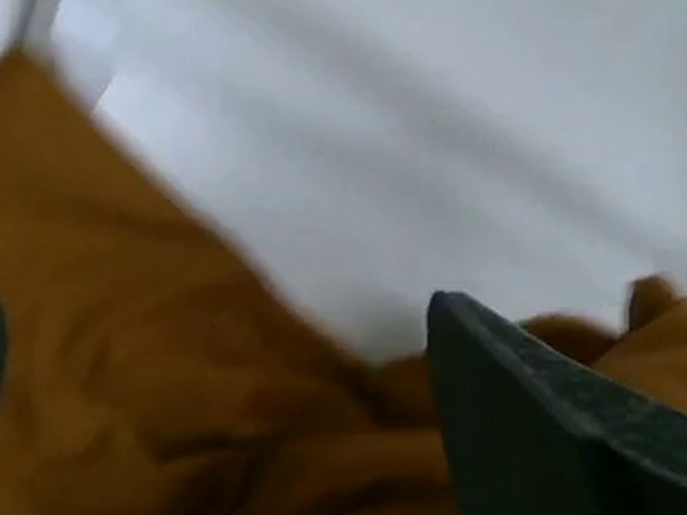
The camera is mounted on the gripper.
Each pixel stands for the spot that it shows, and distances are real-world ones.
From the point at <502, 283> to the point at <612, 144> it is 16 cm.
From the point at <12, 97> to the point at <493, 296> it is 33 cm.
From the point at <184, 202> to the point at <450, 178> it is 19 cm.
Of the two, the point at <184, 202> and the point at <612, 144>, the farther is the point at <612, 144>.
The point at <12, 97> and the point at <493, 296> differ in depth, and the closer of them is the point at <12, 97>.
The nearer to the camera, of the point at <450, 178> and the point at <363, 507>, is the point at <363, 507>.
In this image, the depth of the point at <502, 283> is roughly 56 cm.
